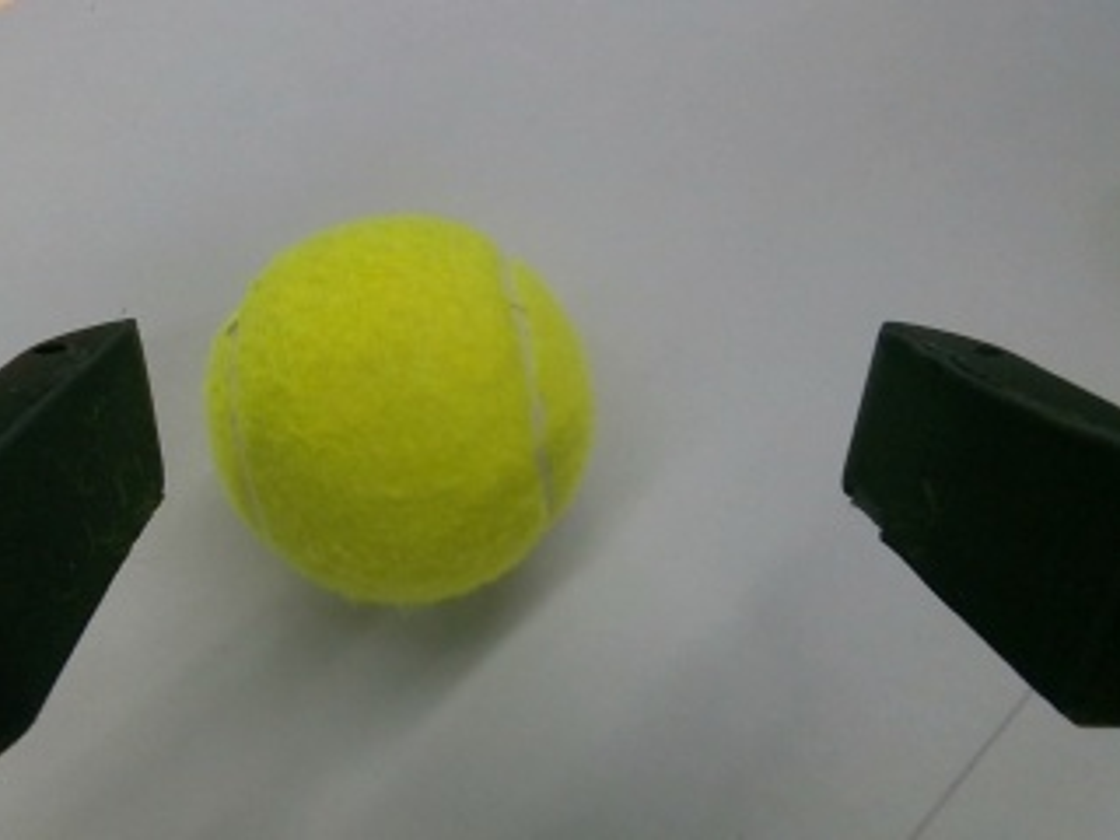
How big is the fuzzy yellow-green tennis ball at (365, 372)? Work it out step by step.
Physical size: about 5.8 cm
Edge pixels: (264, 271), (534, 541)
Size in the image = sqrt((534 - 264)^2 + (541 - 271)^2) = 382 px
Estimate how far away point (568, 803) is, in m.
0.138
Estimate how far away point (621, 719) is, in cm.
14.5
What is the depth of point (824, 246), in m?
0.201
